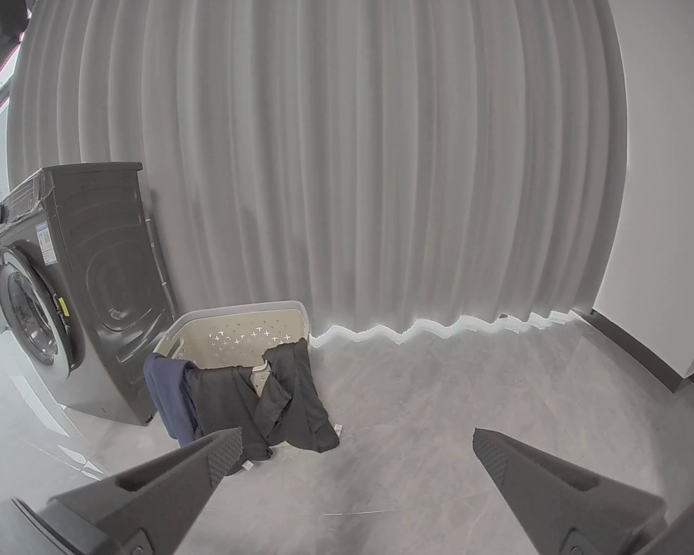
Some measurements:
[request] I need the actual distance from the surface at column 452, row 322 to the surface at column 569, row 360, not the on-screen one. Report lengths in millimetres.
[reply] About 603 mm apart.
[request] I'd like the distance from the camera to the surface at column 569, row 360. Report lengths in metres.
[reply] It's 0.866 m away.
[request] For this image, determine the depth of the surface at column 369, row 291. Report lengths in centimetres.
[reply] Estimated at 107.0 cm.
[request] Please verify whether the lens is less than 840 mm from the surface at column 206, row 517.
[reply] yes
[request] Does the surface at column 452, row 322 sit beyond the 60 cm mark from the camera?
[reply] yes
